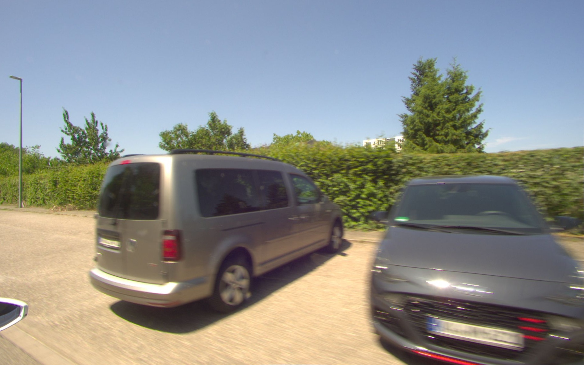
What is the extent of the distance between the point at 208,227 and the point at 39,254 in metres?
5.94

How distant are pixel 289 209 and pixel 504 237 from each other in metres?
2.71

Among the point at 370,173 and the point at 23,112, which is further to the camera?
the point at 23,112

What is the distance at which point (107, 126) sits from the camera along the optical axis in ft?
74.8

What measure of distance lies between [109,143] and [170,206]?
23580 millimetres

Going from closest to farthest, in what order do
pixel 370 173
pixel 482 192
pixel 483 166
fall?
pixel 482 192
pixel 483 166
pixel 370 173

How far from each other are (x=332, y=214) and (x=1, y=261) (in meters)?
6.82

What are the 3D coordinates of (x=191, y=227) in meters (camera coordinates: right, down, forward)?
(-1.02, 0.38, 3.02)

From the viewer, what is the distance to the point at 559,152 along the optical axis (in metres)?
6.48

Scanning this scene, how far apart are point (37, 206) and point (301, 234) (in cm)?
2346

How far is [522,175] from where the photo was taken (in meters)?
6.69

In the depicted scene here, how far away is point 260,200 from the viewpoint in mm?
3925

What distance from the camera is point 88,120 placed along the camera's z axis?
21.9 metres

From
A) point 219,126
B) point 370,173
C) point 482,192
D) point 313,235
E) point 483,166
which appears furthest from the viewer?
point 219,126

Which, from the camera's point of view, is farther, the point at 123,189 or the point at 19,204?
the point at 19,204

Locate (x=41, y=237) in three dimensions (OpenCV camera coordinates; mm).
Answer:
(-7536, 1428, 8970)

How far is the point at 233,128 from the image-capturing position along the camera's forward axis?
14197 mm

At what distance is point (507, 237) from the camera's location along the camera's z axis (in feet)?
8.42

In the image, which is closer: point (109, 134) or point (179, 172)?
point (179, 172)

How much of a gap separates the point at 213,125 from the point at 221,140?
105cm

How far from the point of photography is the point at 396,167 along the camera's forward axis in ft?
26.4

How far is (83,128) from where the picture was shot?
2215cm

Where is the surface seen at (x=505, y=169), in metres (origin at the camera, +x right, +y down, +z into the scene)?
(4.92, -0.40, 6.90)
